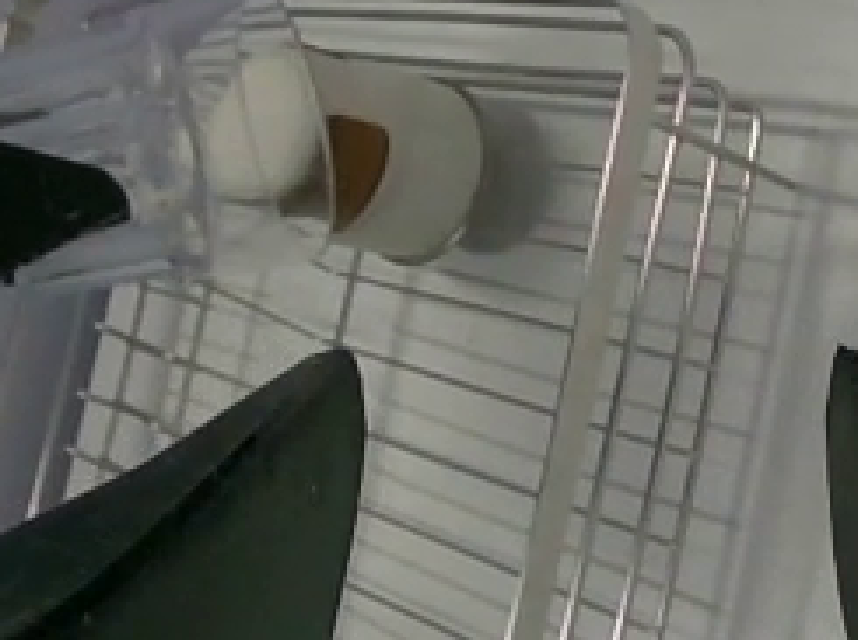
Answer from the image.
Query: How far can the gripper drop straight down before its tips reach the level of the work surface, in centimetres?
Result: approximately 28.0 cm
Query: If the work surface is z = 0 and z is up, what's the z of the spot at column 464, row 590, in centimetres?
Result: approximately 0.0 cm
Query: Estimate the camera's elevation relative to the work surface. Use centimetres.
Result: approximately 39.2 cm
